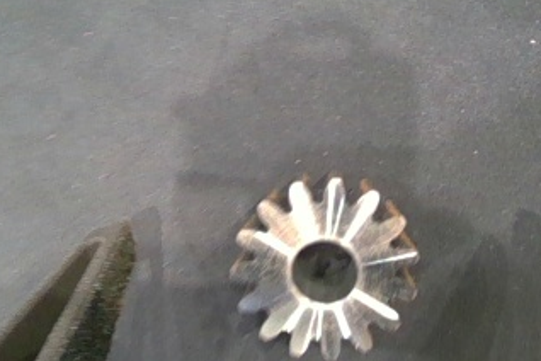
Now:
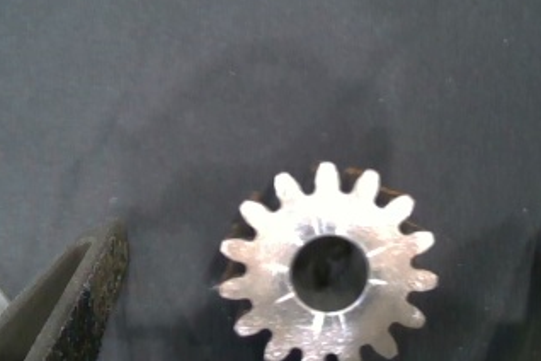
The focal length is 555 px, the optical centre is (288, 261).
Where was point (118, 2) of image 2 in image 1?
out of view
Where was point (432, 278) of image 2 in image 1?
moved
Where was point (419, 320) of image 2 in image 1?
moved
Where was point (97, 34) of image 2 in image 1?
out of view
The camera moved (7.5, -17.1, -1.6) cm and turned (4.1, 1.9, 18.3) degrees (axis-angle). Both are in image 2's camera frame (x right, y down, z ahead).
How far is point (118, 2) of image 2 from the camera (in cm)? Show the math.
Match in image 1: out of view, so can't triangulate
Estimated depth ≈ 11.9 cm
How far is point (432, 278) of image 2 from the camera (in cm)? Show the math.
Match in image 1: it moved, so can't triangulate
Estimated depth ≈ 10.9 cm
